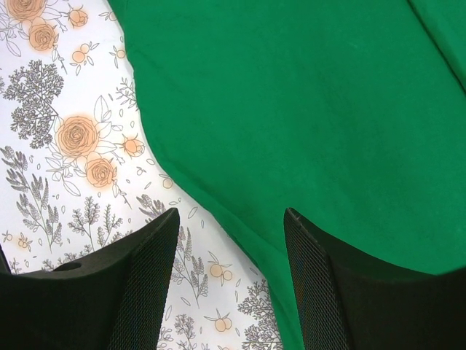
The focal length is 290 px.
1. Give the straight-line distance between the green t-shirt near (322,109) and the tool tip.
Approx. 156 mm.
2. By how much, and which way, is the cloth near (103,192) off to the side of the gripper?
Left by 119 mm.
3. Depth estimate for the cloth near (103,192), please.
Approx. 263 mm.
